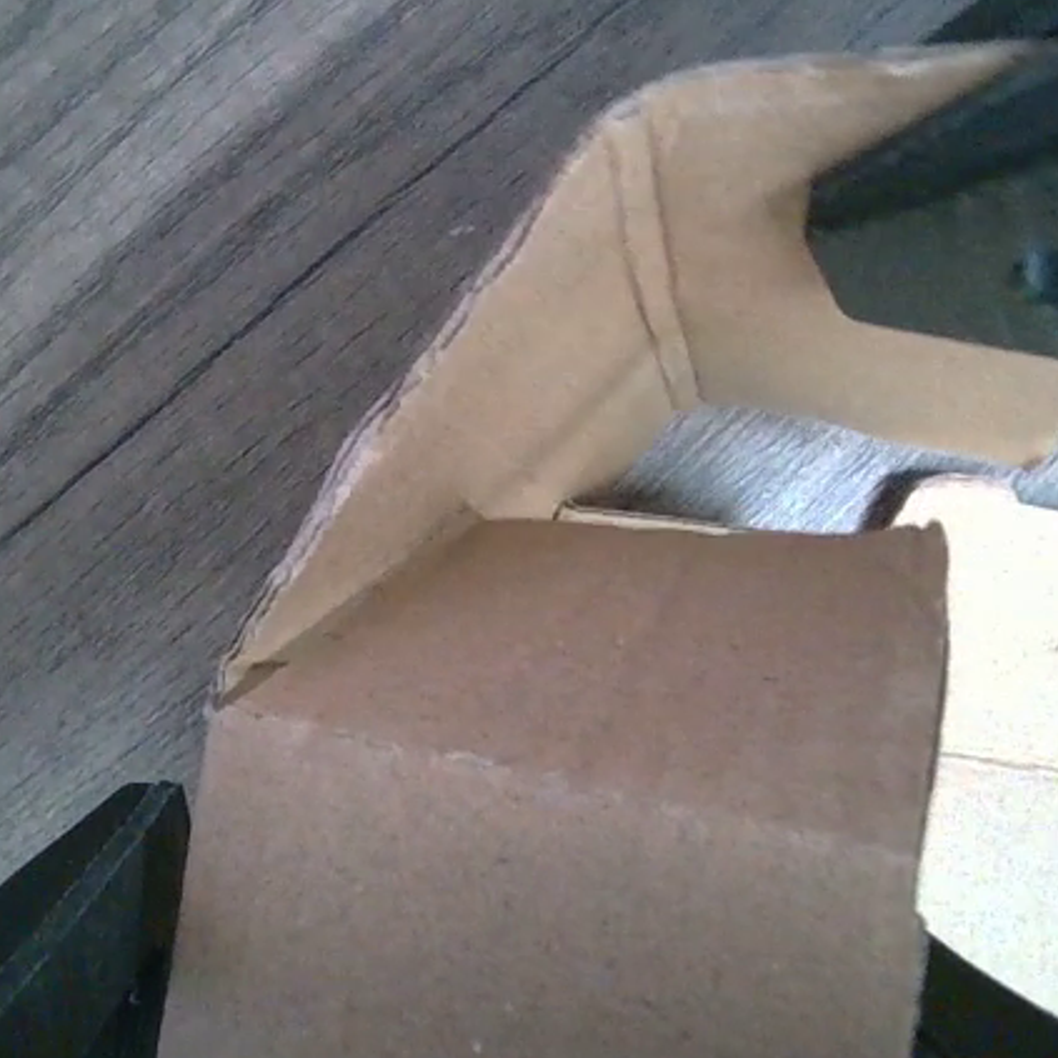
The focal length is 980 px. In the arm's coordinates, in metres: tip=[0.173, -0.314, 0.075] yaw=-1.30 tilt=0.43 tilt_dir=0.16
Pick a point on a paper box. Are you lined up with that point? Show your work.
Paper box: pixel (566, 794)
Going straight down, the gripper lands at: (429, 835)
Error right in the picture ≈ 0.006 m
Error up in the picture ≈ 0.016 m
Picture right, in the arm's axes = (cos(yaw), sin(yaw)) = (cos(-1.30), sin(-1.30)) = (0.267, -0.964)
Picture up, in the arm's axes = (-sin(yaw), cos(yaw)) = (0.964, 0.267)
Move = error right × picture right + error up × picture up = 0.006 × (0.267, -0.964) + 0.016 × (0.964, 0.267) = (0.017, -0.002) m
Goal = tip + move = (0.173, -0.314) + (0.017, -0.002) = (0.190, -0.316) m
Length of the move = √(0.017² + (-0.002)²) = 0.017 m
Lined up (within 0.02 m)? 0.017 < 0.02, so yes
